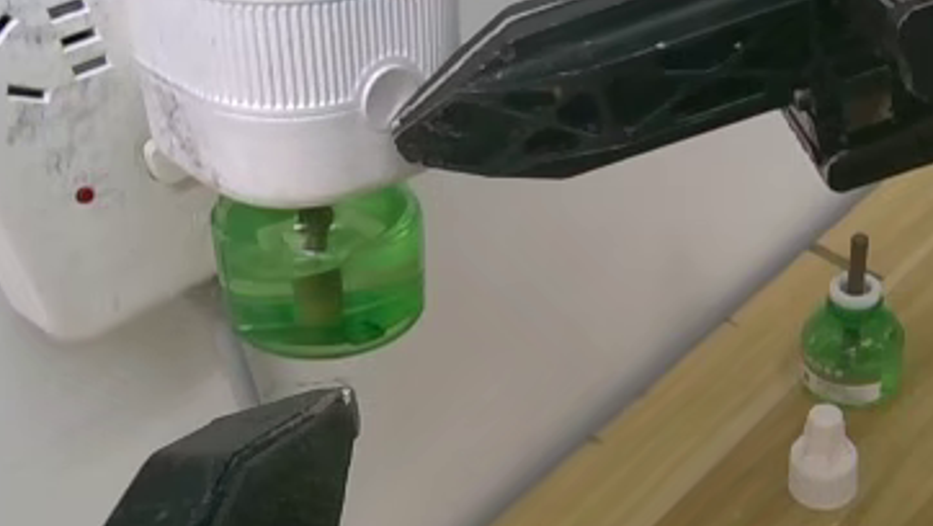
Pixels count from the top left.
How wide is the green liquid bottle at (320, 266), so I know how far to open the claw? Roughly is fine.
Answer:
Around 4 centimeters.
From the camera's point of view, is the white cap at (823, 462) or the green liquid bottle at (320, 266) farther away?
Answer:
The white cap.
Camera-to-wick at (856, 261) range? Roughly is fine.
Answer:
Around 43 centimeters.
